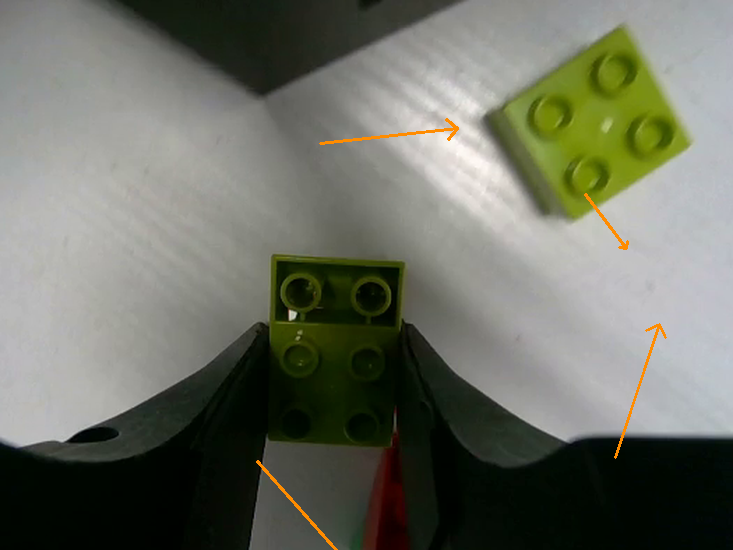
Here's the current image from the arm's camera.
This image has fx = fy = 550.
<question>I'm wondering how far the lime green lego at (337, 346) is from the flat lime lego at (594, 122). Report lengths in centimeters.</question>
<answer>About 7.7 cm, straight-line.</answer>
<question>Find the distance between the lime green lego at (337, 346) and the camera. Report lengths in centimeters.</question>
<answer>Roughly 12.7 cm.</answer>
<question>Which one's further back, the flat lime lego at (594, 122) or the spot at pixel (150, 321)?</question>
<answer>My answer is the spot at pixel (150, 321).</answer>
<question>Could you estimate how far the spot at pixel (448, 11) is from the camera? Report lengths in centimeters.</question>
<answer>About 13.6 cm.</answer>
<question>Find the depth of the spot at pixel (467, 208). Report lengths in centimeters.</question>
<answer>The spot at pixel (467, 208) sits about 14.5 cm away.</answer>
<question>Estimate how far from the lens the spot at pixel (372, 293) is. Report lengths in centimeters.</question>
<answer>Around 12.9 cm.</answer>
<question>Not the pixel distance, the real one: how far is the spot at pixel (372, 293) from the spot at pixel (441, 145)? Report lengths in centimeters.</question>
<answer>It's about 4.4 cm.</answer>
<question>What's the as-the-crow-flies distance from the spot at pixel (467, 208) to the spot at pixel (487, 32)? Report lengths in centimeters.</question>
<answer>Estimated: 4.4 cm.</answer>
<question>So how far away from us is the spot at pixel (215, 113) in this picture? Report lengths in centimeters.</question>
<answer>About 14.1 cm.</answer>
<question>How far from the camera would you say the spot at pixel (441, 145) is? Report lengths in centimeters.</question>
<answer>The camera is 14.2 cm from the spot at pixel (441, 145).</answer>
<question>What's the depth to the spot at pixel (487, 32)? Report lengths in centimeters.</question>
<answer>That's 13.7 cm.</answer>
